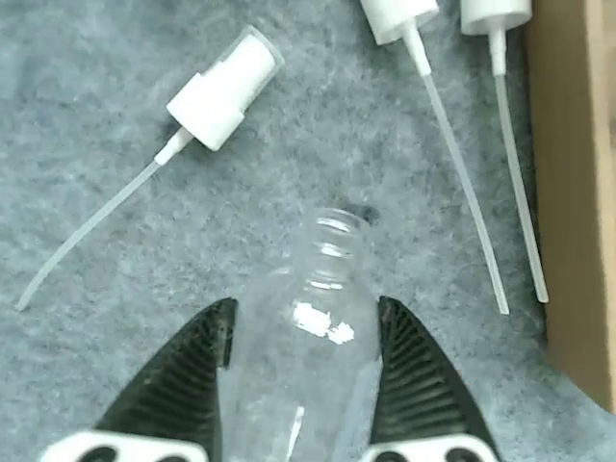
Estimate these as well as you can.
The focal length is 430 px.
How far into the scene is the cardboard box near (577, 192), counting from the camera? 143 mm
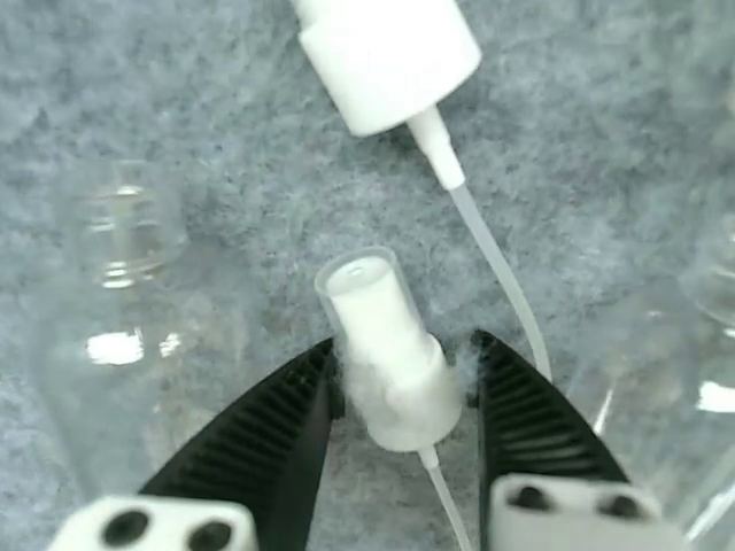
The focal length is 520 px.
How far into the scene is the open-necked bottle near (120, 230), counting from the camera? 112 mm
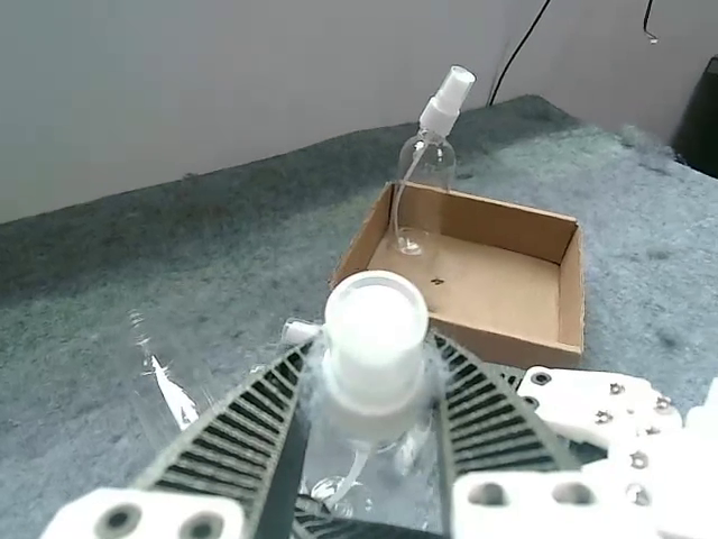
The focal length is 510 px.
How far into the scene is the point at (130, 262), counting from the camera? 382 mm
